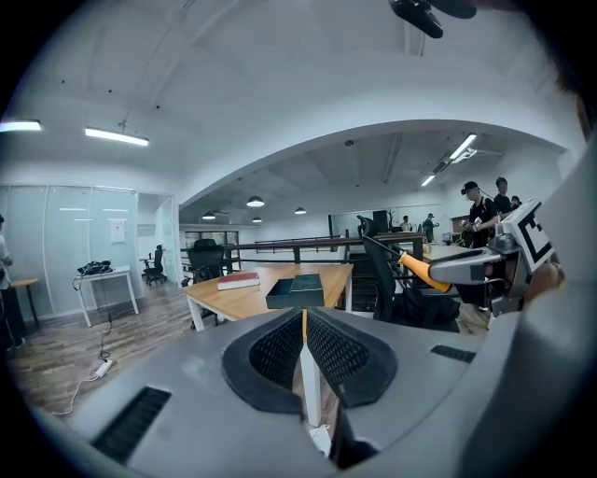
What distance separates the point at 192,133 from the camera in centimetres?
226.5

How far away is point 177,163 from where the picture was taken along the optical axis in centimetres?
265.6

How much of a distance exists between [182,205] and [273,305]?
13.309 feet

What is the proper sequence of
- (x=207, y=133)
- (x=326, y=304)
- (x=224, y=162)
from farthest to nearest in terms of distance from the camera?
1. (x=207, y=133)
2. (x=224, y=162)
3. (x=326, y=304)

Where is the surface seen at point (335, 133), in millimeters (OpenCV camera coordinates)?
(381, -1153, 1319)

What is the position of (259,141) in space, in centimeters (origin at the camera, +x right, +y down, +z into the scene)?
(-58.2, -139.1, 174.0)

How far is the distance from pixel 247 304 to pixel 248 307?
0.03m

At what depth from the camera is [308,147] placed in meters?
1.57

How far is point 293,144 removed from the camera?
1517 mm

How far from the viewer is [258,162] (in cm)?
182.2

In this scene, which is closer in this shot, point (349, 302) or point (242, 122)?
point (349, 302)

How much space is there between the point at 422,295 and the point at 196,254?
7.707 ft

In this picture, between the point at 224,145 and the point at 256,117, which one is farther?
the point at 224,145

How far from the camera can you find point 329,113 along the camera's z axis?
1307 millimetres

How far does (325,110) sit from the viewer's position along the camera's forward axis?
1325 mm

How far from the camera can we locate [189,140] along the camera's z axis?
7.963 ft

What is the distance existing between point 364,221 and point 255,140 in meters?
1.93

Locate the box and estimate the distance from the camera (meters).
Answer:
(297, 290), 0.545 meters
